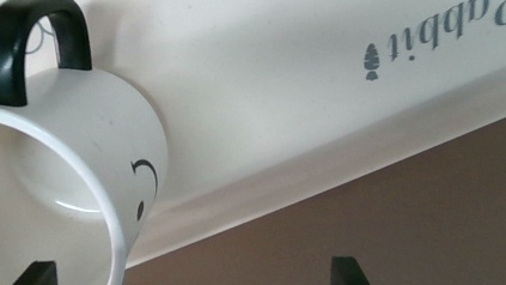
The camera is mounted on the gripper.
Q: To focus on the cup seen at column 48, row 171 instead of the black loop handle seen at column 11, row 23, should a photographer set the lens farther or nearer?
A: farther
Q: Of the black loop handle seen at column 11, row 23 and the cup seen at column 48, row 171, is the cup seen at column 48, row 171 the one that isn't nearer the camera?
A: yes
Q: Assuming grippers parked at each side edge of the image and the closer one picks things up, will the left gripper pick up the black loop handle seen at column 11, row 23?
A: yes
